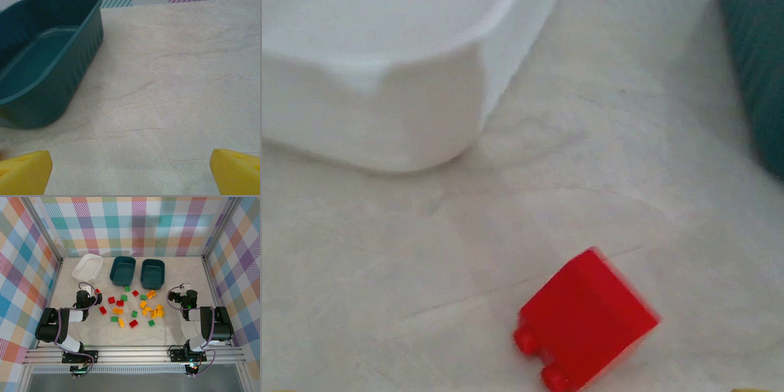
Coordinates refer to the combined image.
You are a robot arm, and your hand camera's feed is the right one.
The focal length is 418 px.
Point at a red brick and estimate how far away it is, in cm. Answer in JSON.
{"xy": [585, 319], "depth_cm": 12.7}
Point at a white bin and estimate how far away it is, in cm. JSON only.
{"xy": [379, 116], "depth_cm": 15.1}
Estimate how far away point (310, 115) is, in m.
0.157
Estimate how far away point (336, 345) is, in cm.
14.6
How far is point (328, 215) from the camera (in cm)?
17.5
